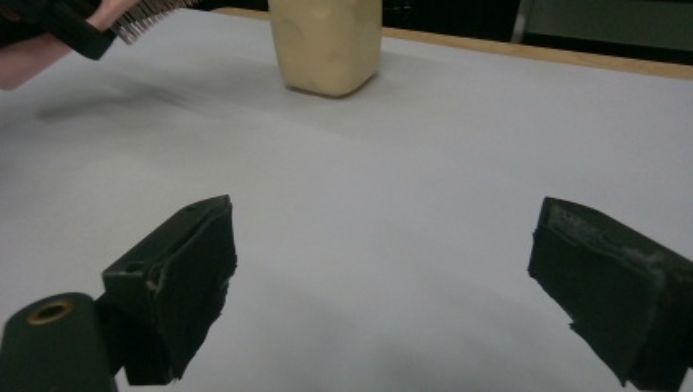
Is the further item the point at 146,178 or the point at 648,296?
the point at 146,178

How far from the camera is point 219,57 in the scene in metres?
0.432

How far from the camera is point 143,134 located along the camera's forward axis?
30.4cm

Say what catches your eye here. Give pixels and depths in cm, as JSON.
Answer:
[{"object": "cup", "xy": [327, 41], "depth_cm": 29.0}, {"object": "brush bristles", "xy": [143, 17], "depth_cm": 27.6}]

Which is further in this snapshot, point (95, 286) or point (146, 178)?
point (146, 178)

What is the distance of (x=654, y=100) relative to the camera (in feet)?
0.952

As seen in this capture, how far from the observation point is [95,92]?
0.376 m

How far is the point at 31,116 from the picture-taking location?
1.121ft

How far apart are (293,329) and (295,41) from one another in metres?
0.241

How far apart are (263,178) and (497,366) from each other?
178 mm

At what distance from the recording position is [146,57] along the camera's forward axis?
44.8 centimetres

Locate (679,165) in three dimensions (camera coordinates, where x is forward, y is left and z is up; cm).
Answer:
(22.9, -21.6, 1.9)

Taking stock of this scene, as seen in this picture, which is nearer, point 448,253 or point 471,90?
point 448,253

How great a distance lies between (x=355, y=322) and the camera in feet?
0.539

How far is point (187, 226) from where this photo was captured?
74 millimetres

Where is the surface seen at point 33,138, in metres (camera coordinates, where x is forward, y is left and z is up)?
(0.311, 0.275, 0.051)

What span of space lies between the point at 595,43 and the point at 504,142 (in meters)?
1.552

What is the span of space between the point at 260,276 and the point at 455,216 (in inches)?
4.57
